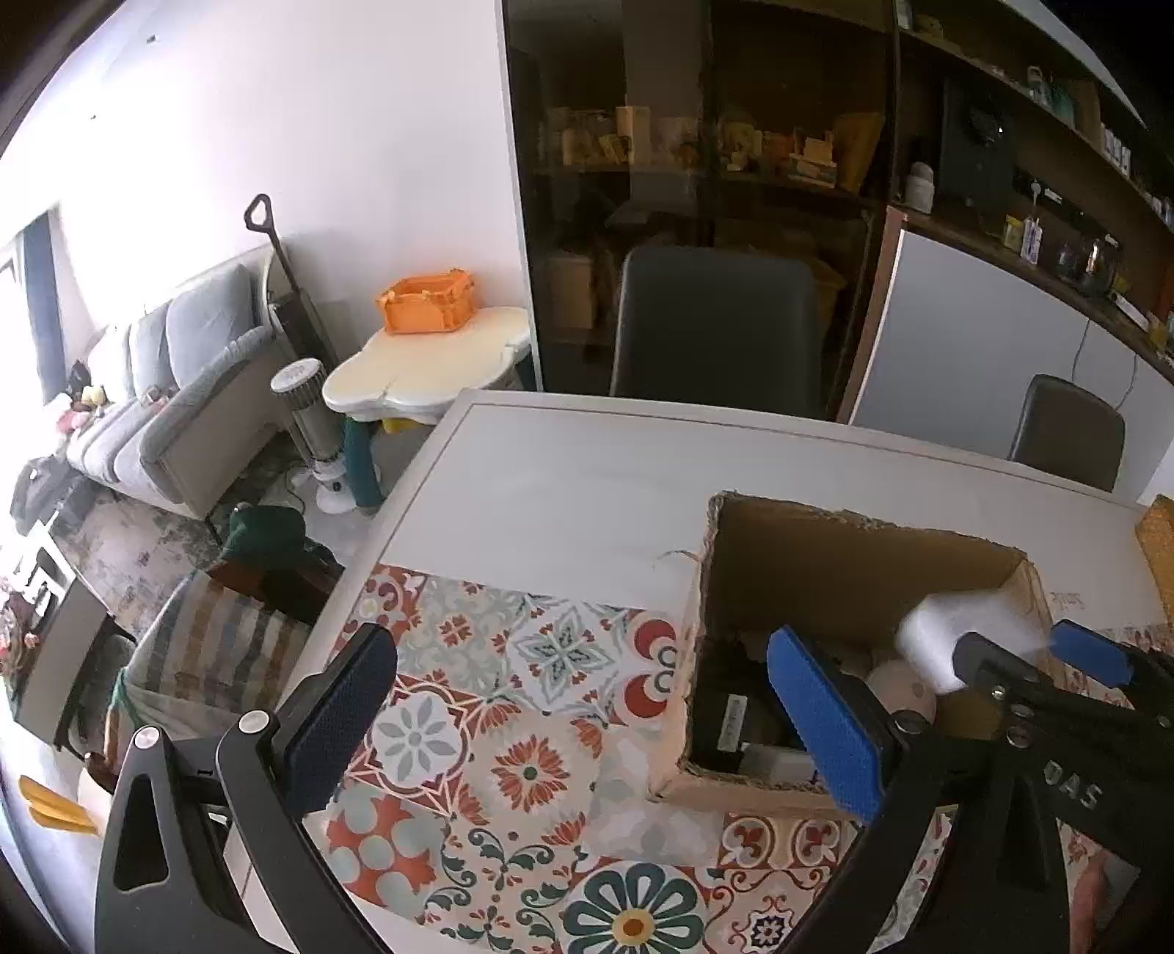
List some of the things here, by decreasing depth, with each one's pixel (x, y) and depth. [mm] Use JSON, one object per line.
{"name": "black vacuum cleaner", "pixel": [293, 311], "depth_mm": 1307}
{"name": "orange plastic basket", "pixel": [444, 302], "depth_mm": 1234}
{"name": "brown cardboard box", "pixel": [570, 274], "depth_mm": 1058}
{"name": "black office chair", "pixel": [705, 326], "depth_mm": 752}
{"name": "brown cardboard box", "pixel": [841, 578], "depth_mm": 250}
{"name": "beige round object", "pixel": [895, 683], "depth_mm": 243}

